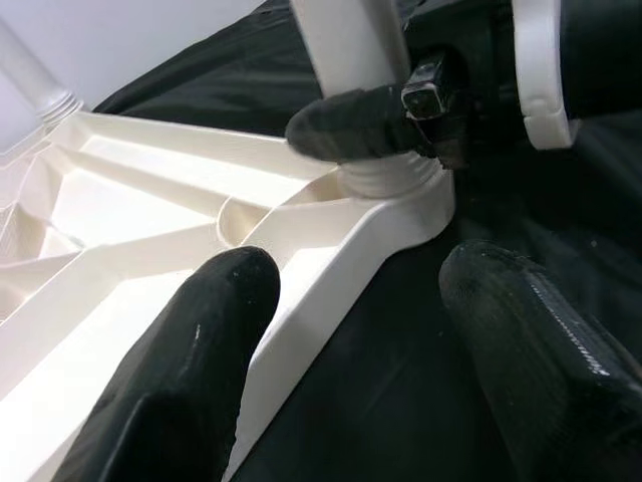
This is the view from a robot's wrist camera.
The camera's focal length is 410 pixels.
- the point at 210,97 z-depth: 407 mm.
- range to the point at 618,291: 149 mm.
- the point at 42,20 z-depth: 437 mm.
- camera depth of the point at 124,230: 285 mm.
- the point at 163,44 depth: 538 mm.
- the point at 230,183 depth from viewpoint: 266 mm.
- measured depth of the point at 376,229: 180 mm.
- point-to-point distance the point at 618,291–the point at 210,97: 376 mm.
